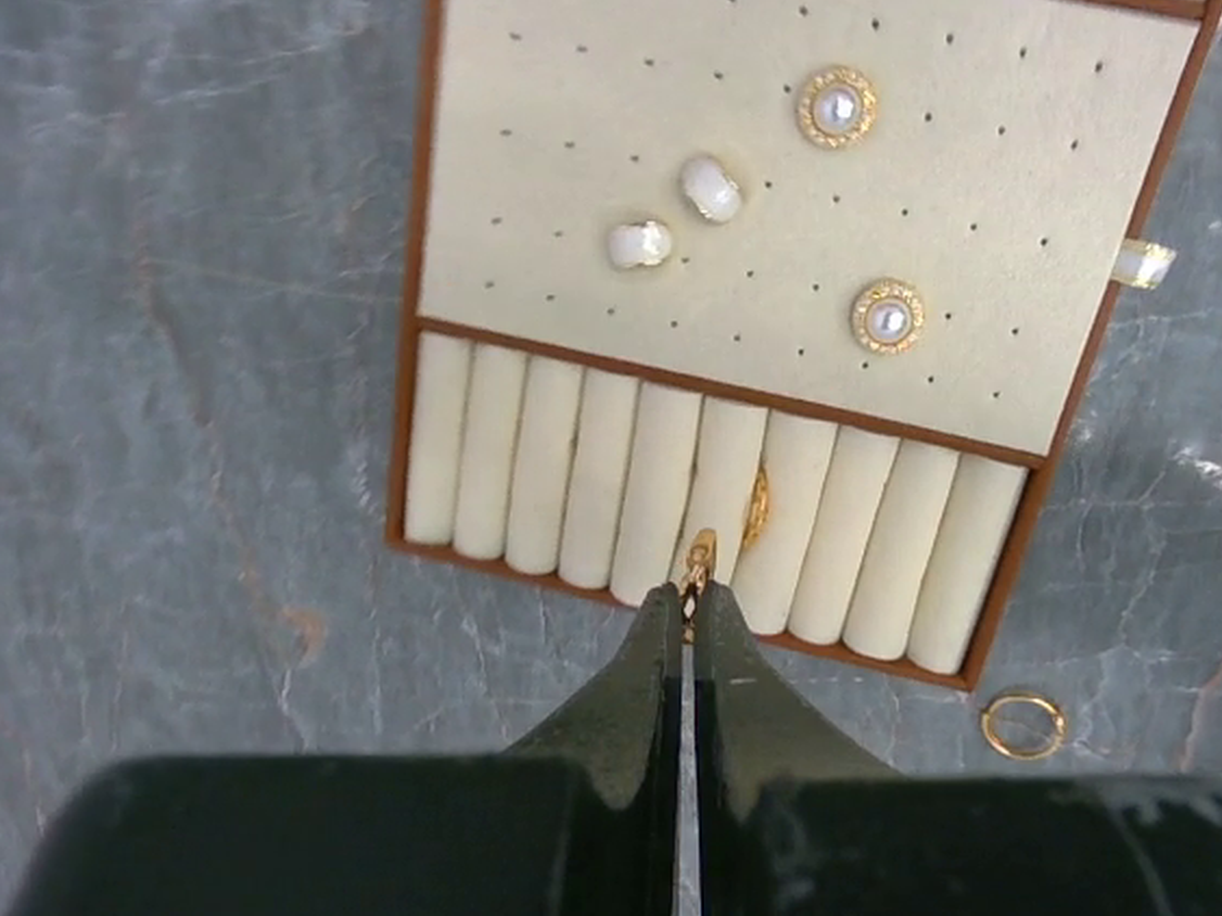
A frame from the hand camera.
Prompt: An instruction says 'move ___ from the jewelry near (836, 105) to reach the pearl stud earring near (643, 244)' in the camera's view. Which word would make it wrong, left or right?
(A) right (B) left
Response: (A)

Prompt: Would the jewelry have to shift left in the image to move horizontally toward the pearl stud earring?
(A) yes (B) no
Response: (A)

Prompt: Cropping in from just one edge, from which edge, bottom or top, would the pearl stud earring survive longer than the jewelry?
(A) top (B) bottom
Response: (A)

